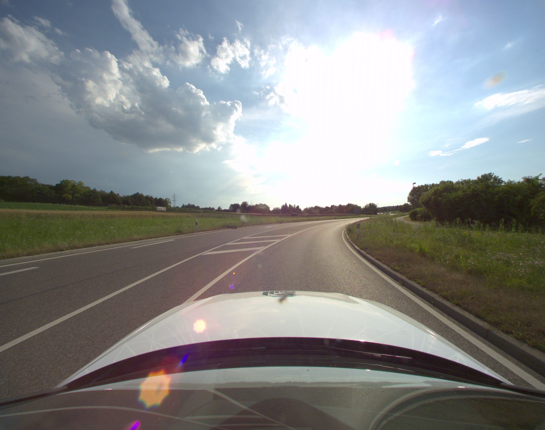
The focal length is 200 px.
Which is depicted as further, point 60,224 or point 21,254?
point 60,224

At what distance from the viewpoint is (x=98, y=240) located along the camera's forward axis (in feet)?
29.8

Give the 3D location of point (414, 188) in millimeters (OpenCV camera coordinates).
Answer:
(31743, -5655, 46759)

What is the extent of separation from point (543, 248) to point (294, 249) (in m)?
6.92

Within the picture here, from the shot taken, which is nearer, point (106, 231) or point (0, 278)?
point (0, 278)

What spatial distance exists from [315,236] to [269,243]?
16.1ft

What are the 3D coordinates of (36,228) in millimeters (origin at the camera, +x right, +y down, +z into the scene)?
(-11791, 701, 10037)

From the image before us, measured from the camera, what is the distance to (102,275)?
5.05m

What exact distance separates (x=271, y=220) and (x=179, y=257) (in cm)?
3144

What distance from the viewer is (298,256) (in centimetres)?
760

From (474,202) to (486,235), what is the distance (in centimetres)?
1035

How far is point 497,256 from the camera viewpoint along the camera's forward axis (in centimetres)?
476

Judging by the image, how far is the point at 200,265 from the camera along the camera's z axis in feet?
19.9

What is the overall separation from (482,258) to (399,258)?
1805 mm

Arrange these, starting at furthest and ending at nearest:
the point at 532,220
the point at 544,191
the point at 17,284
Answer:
the point at 532,220, the point at 544,191, the point at 17,284

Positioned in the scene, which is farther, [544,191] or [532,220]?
[532,220]

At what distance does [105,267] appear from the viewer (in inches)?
230

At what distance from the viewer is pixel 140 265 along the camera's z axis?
6088mm

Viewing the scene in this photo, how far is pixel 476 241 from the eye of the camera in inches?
251

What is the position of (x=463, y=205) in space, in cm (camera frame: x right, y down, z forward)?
(1524, -70, 1659)

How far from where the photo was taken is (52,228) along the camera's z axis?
10.6m

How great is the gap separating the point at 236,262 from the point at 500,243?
26.2 ft

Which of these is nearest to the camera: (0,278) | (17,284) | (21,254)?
(17,284)
